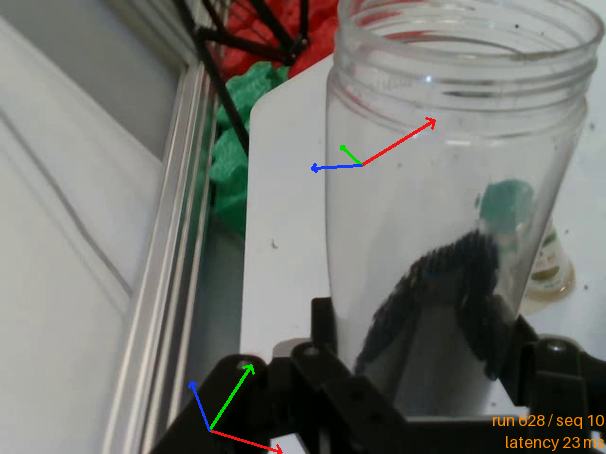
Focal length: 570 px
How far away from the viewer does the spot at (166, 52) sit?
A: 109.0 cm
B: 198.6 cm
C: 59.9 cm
A
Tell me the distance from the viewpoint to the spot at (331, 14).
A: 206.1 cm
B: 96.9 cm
B
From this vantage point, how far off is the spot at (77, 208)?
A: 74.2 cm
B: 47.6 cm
A
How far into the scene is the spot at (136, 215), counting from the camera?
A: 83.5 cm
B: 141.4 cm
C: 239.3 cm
A
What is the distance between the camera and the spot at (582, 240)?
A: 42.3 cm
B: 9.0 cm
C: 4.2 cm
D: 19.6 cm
A
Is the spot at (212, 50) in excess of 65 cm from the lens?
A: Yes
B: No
A
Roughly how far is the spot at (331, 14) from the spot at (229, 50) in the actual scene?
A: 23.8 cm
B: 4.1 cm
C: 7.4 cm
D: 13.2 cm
A
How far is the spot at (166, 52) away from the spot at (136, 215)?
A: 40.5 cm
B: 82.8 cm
A
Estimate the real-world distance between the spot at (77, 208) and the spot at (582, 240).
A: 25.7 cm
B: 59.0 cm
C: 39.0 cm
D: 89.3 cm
B
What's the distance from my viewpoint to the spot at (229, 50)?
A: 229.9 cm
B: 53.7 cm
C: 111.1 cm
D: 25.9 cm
C
